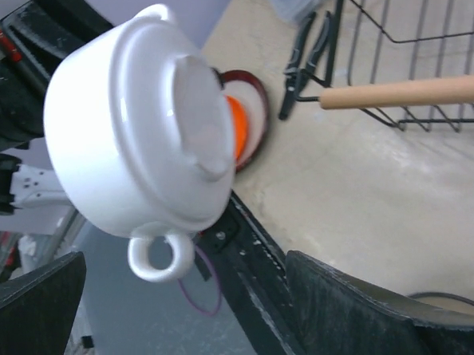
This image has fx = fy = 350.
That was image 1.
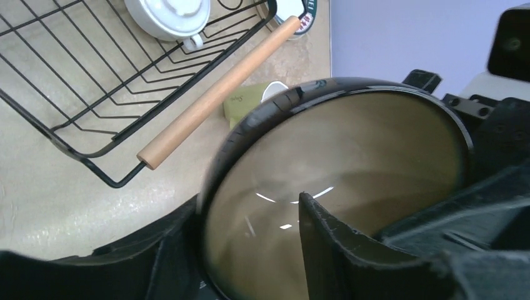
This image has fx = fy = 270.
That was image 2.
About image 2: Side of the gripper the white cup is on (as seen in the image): left
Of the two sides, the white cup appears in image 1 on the left.
